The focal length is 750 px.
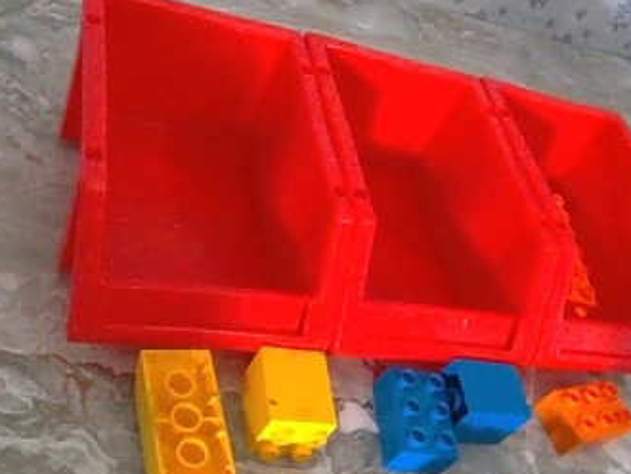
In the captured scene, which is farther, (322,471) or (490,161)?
(490,161)

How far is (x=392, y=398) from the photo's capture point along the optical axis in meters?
0.366

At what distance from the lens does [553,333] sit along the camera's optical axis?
0.402m

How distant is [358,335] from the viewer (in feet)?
1.167

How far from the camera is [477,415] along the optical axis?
1.197ft

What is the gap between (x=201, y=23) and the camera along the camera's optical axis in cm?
40.2

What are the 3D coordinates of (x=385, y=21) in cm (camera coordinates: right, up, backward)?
(5.8, 17.8, -64.7)

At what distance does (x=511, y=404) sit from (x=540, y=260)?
0.076 metres

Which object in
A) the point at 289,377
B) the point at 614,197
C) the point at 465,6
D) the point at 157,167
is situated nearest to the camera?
the point at 289,377

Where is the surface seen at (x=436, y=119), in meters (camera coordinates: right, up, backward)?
(0.077, 0.073, -0.486)

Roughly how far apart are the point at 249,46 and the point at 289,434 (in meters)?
0.214

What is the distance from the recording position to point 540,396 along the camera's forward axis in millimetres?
433

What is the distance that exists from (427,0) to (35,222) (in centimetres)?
49.3

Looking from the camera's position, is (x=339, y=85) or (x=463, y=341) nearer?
(x=463, y=341)

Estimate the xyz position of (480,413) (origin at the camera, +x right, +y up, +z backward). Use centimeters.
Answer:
(8.1, -8.7, -36.4)

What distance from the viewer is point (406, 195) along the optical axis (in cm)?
49.2

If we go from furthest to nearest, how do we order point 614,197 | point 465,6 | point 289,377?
point 465,6
point 614,197
point 289,377

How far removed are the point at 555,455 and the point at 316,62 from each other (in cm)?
25.1

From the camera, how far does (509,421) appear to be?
374 mm

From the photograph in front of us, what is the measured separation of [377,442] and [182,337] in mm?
114

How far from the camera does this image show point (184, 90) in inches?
16.95

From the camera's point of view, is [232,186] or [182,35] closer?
[182,35]

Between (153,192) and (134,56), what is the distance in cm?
7.2
